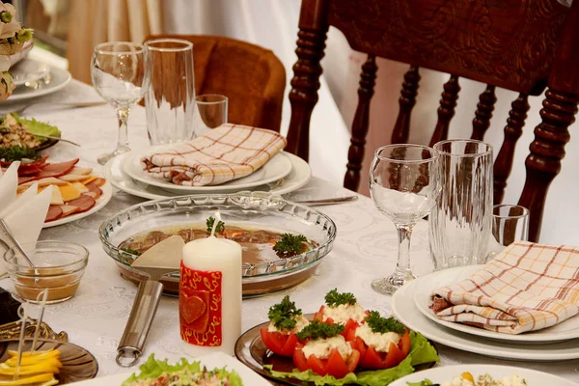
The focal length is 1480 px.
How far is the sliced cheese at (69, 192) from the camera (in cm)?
161.2
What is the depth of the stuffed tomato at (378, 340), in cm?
127.9
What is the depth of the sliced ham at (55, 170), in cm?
168.3
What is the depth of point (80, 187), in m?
1.631
